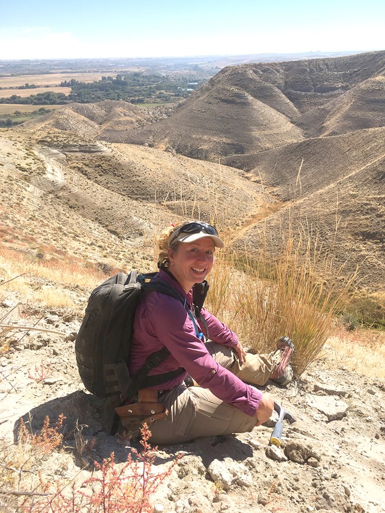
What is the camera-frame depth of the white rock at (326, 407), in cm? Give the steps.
Opposite edges: (308, 394), (342, 418)
True size across the view ≈ 33.7 cm
Size in pixels = √((342 − 308)² + (418 − 394)²) = 42 px
Focal length ≈ 410 px
Distance = focal length × true size ÷ size in pixels = 410 × 33.7 ÷ 42 = 329.0 cm
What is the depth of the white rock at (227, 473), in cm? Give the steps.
Opposite edges: (208, 473), (250, 473)
True size across the view ≈ 22.3 cm
Size in pixels = 250 − 208 = 42 px
Distance = focal length × true size ÷ size in pixels = 410 × 22.3 ÷ 42 = 217.7 cm
